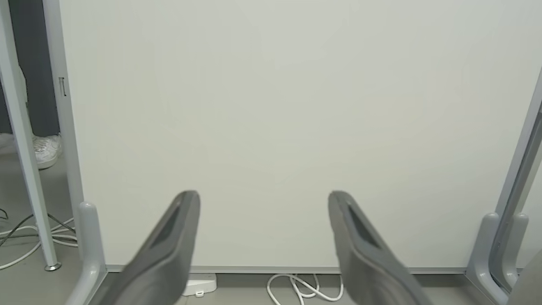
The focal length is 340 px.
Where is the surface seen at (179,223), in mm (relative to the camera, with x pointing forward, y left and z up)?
(87, 24, -18)

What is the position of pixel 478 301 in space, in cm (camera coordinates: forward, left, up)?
(85.6, -54.7, -39.3)

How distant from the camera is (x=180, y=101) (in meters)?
0.700

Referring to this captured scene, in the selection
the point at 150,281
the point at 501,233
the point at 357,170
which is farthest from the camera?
the point at 501,233

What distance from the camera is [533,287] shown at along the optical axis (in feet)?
1.877

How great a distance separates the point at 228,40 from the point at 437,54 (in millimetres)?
418

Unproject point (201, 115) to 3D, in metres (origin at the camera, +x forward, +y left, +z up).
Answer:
(0.711, 0.142, 0.075)

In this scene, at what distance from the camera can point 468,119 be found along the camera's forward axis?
742 mm

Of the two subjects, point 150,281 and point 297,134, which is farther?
point 297,134

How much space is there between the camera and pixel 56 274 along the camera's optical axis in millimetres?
887

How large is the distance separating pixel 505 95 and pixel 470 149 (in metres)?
0.133

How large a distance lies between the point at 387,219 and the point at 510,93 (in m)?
0.382

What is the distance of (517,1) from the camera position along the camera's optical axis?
670mm

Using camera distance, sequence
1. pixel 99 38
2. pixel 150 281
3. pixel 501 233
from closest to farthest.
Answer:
pixel 150 281 → pixel 99 38 → pixel 501 233

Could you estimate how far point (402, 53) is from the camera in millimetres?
692

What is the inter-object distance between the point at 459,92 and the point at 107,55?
2.348 feet

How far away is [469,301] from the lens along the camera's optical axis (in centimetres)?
85.9

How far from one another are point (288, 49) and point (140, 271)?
25.57 inches

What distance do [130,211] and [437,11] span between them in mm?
766

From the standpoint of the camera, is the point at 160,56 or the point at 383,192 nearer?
the point at 160,56

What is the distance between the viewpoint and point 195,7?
0.647m

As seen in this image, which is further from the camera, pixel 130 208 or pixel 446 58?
pixel 130 208

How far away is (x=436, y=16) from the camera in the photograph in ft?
2.204
